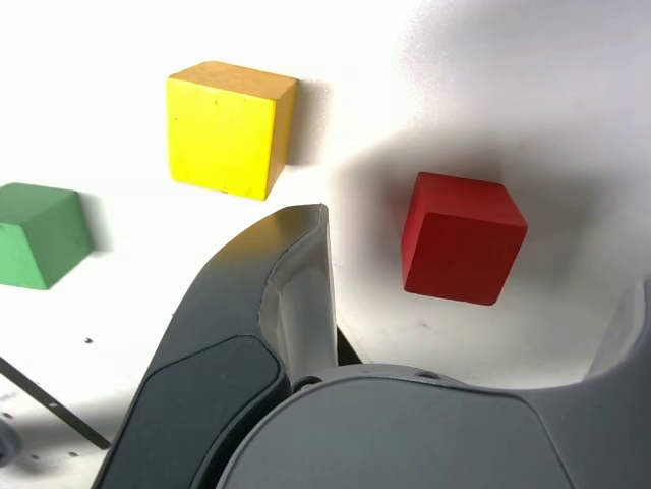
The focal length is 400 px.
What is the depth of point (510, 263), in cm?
15.9
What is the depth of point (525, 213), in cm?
18.9
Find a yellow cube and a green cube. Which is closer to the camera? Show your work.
Yellow cube: pixel (229, 112), depth ≈ 14.2 cm
Green cube: pixel (44, 233), depth ≈ 19.9 cm
Depths: 14.2 < 19.9
Closer: yellow cube
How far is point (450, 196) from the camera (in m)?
0.166
